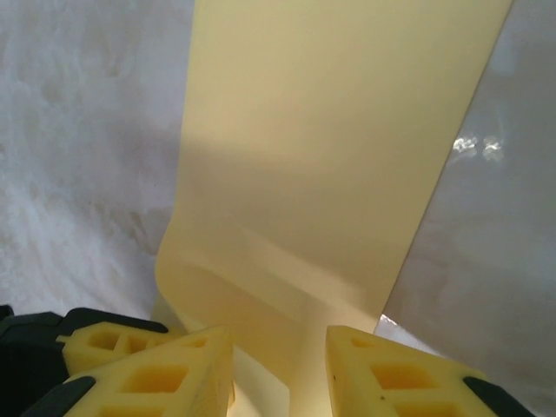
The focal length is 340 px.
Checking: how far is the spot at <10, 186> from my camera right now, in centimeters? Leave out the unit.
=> 26.0
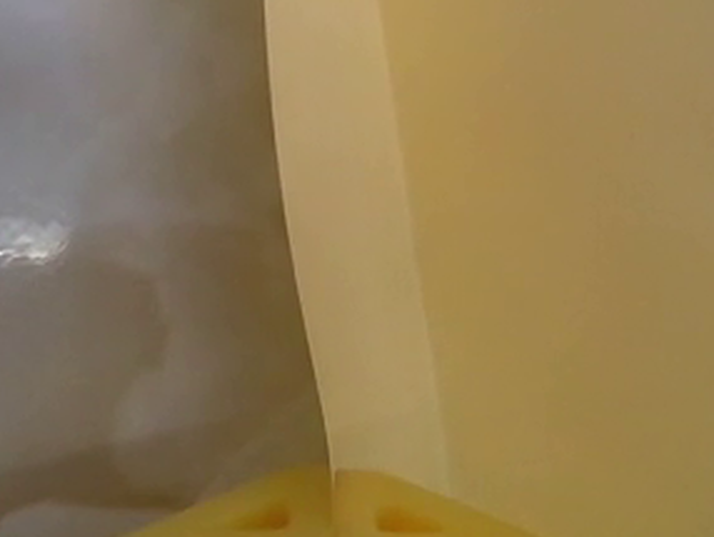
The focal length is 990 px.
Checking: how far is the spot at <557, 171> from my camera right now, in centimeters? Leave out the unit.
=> 11.1
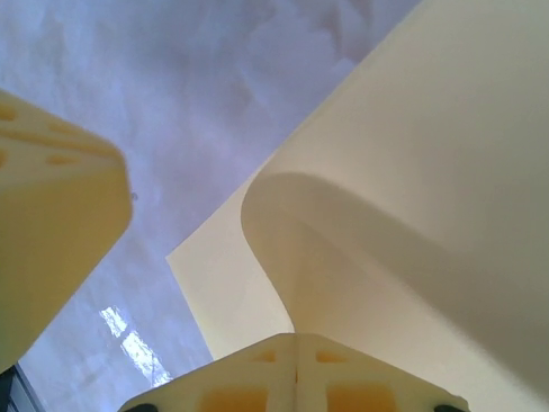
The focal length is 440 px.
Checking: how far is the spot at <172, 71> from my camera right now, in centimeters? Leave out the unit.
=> 15.5
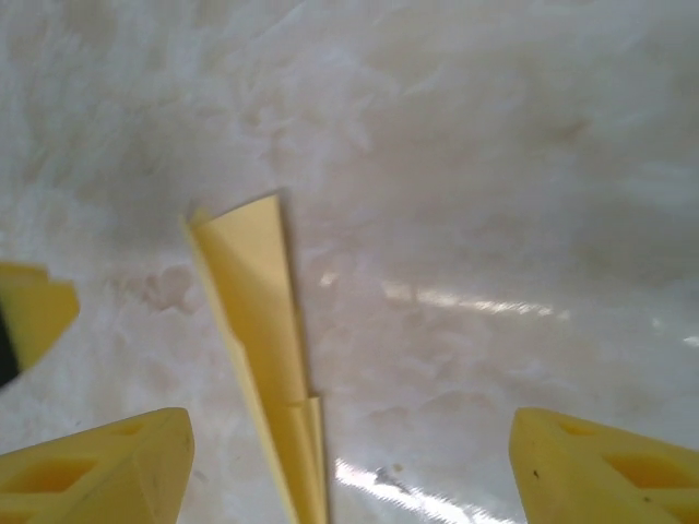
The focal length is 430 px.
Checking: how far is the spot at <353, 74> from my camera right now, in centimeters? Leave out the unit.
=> 19.9
